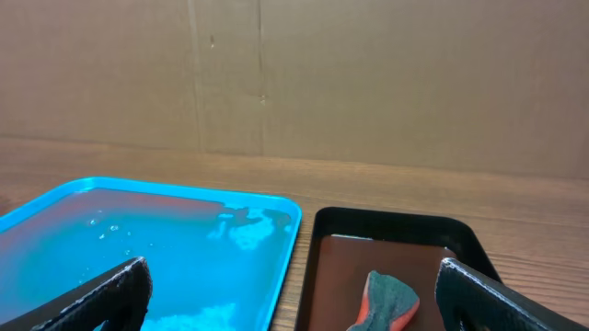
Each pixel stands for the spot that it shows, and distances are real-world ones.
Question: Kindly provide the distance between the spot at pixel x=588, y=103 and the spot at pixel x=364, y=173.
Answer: 0.400 meters.

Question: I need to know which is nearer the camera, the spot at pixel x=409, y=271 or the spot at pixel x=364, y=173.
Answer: The spot at pixel x=409, y=271.

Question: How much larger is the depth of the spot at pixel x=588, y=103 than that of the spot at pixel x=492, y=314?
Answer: 0.448 meters.

